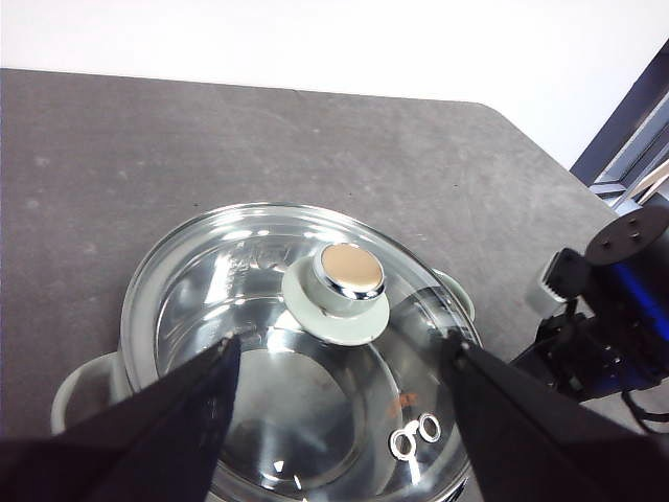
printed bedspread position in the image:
printed bedspread not found
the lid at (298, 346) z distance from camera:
41.4 centimeters
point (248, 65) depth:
77.3 centimeters
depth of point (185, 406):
9.5 centimeters
